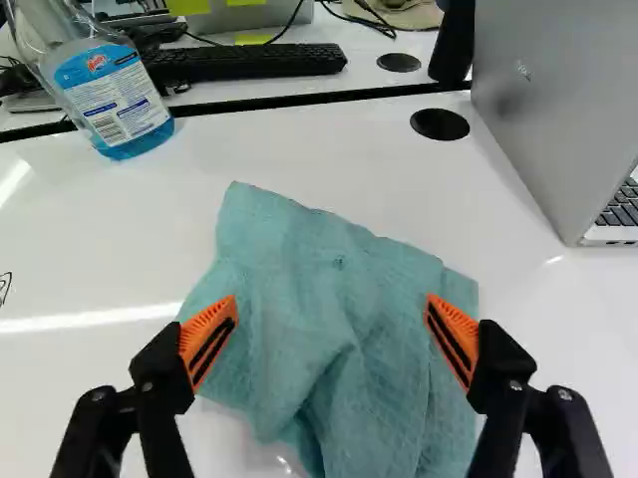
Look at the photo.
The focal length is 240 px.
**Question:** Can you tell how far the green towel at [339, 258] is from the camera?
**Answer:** Approximately 7.6 inches.

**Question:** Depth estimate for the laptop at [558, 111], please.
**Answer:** Somewhere near 8.2 inches.

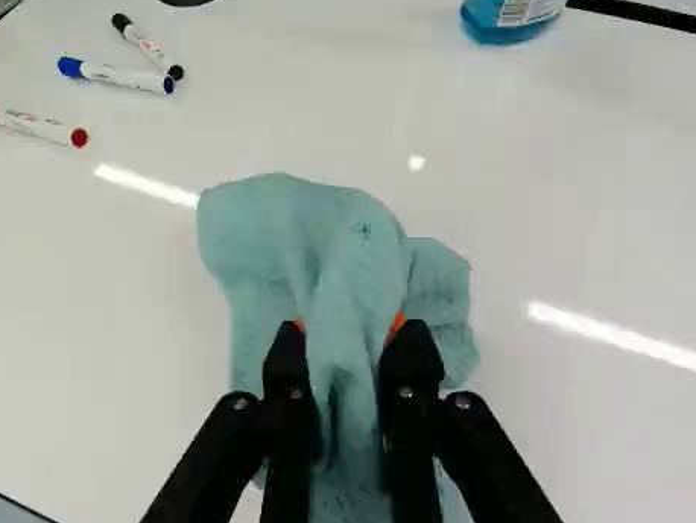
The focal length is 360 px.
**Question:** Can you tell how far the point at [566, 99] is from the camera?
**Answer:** Approximately 13.7 inches.

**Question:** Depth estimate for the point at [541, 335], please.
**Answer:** Somewhere near 10.0 inches.

